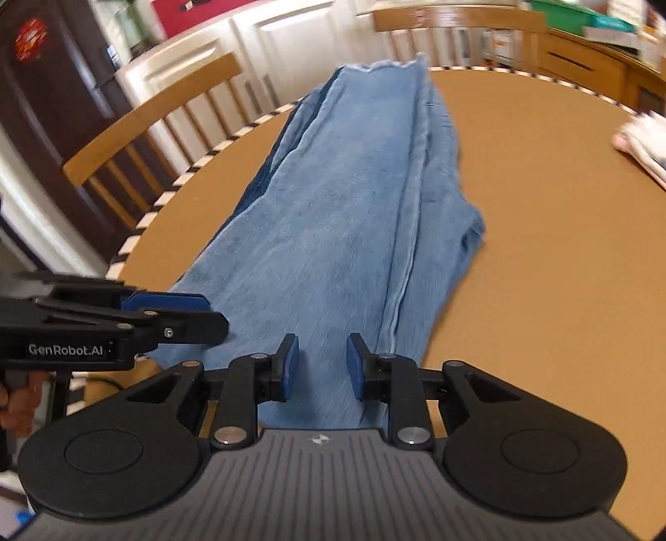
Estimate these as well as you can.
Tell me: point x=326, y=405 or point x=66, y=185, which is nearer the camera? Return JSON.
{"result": "point x=326, y=405"}
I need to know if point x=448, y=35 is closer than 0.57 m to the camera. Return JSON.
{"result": false}
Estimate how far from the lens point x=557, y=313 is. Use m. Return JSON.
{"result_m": 0.168}
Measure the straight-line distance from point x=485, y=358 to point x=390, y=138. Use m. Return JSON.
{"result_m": 0.216}
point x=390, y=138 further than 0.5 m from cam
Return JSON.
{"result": false}
